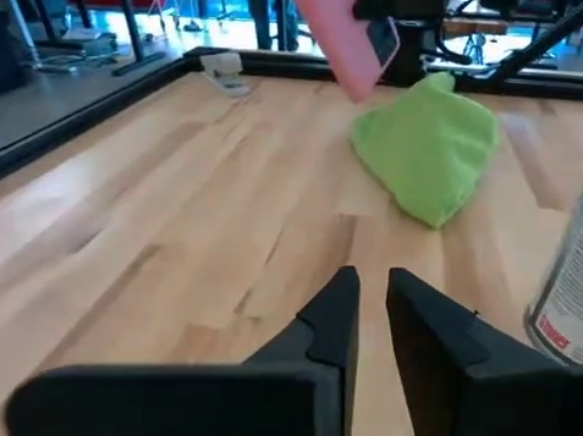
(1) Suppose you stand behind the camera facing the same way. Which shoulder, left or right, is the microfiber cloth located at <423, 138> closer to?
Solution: right
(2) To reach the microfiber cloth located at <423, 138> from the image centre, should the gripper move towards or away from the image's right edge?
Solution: towards
